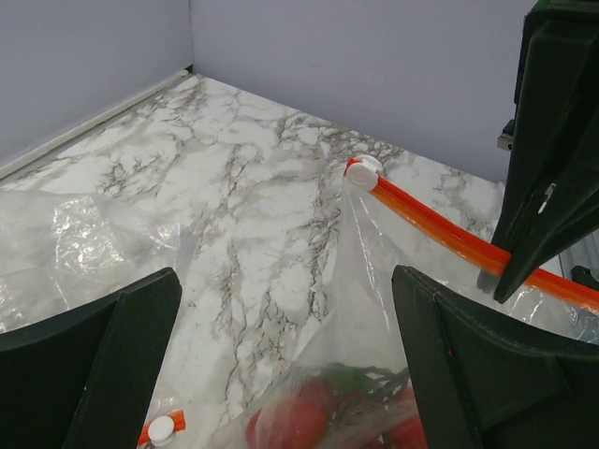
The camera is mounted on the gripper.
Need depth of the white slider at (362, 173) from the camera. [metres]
0.172
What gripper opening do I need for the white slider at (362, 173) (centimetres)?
1.4
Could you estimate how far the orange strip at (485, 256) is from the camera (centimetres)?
17.5
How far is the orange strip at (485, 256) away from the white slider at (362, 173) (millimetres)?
71
